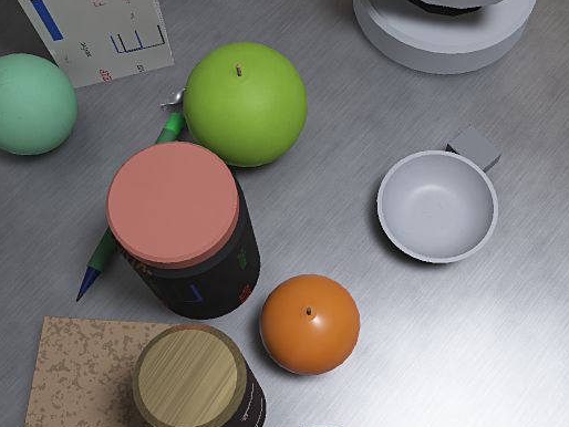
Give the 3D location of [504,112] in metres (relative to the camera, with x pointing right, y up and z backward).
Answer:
(0.158, 0.073, -0.539)

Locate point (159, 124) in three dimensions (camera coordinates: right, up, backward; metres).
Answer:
(-0.088, 0.063, -0.548)

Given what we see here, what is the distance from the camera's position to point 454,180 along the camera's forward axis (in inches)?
20.16

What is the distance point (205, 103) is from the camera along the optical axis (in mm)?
475

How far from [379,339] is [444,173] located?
0.401 feet

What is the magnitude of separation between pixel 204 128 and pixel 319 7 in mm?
160

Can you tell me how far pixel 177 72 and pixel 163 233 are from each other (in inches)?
8.26

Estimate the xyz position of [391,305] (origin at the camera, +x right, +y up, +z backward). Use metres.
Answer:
(0.070, -0.061, -0.492)

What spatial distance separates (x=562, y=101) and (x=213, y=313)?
29.3 centimetres

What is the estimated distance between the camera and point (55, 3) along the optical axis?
1.562 feet

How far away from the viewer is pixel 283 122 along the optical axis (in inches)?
18.89

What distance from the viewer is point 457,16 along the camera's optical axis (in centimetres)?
52.9

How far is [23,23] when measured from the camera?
1.917ft

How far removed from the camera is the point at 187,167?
0.400m

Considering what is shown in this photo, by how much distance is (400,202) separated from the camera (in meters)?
0.512

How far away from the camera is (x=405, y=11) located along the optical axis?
1.745 ft
